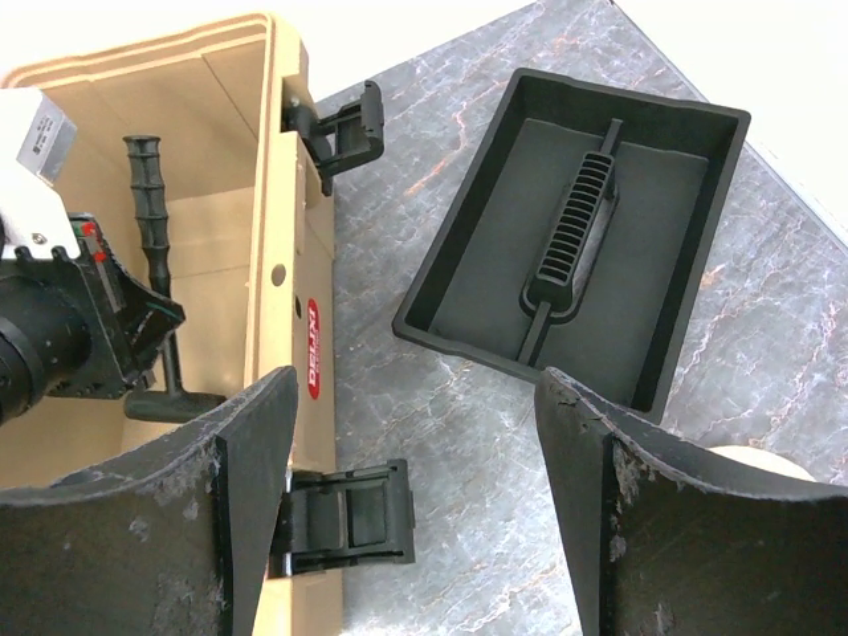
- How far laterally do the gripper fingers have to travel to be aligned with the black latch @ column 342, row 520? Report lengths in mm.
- 40 millimetres to the left
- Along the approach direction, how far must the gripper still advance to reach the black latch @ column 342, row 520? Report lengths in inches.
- roughly 0.5 inches
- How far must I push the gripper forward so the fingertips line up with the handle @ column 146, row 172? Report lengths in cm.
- roughly 21.1 centimetres
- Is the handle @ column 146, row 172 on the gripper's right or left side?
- left
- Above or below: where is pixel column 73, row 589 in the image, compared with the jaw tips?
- below
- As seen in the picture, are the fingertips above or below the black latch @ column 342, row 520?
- above
